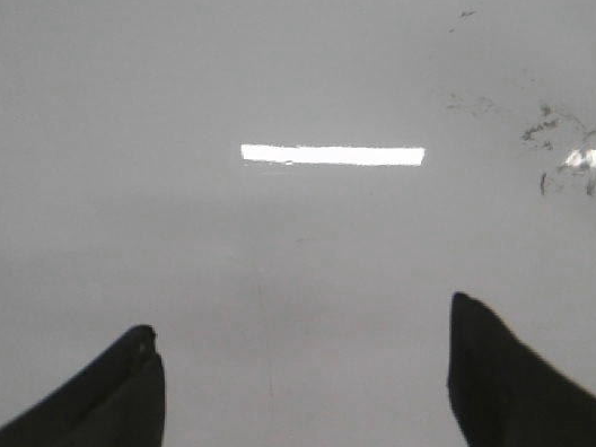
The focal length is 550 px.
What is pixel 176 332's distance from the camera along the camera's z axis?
36.3 centimetres

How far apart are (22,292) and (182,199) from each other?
11.9 cm

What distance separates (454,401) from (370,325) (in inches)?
9.85

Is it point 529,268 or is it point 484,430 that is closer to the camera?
point 484,430

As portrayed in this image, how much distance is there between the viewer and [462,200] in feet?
1.174

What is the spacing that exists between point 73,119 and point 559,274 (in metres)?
0.325

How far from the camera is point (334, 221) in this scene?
0.357 metres

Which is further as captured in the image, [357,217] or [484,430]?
[357,217]

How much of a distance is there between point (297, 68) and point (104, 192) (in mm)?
145

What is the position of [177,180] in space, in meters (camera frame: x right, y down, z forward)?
(-0.076, -0.028, 0.352)

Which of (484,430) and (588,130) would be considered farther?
(588,130)

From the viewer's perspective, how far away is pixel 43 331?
363mm

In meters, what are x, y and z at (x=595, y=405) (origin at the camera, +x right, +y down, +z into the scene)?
(0.042, 0.026, 0.080)

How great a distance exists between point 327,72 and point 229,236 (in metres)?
0.121

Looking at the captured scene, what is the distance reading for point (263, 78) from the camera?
346mm

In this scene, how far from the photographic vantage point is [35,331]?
1.191 feet

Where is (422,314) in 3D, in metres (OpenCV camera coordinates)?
(0.081, 0.059, 0.365)

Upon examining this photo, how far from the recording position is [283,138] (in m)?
0.351

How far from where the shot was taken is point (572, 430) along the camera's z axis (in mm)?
74

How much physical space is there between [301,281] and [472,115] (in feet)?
0.498

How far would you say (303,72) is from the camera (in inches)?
13.65
